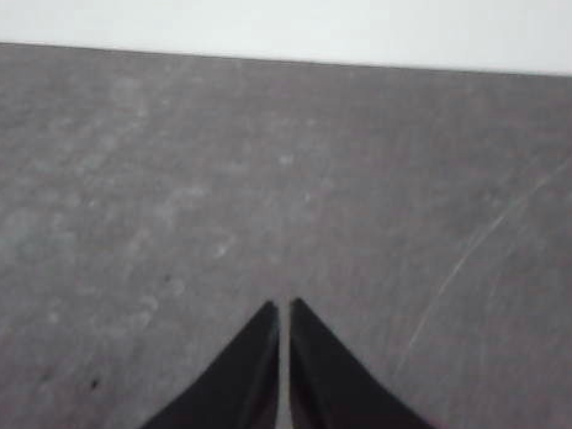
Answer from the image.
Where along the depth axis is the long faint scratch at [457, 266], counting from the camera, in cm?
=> The depth is 36.7 cm.
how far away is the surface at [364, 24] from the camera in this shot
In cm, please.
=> It's about 67.9 cm away.
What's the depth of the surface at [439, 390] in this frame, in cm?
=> Close to 28.3 cm.
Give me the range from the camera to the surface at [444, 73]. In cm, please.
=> Approximately 70.1 cm.
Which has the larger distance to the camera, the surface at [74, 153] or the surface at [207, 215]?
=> The surface at [74, 153] is farther.
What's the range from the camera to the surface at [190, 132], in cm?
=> Somewhere near 52.6 cm.
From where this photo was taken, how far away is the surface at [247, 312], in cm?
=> About 32.3 cm.
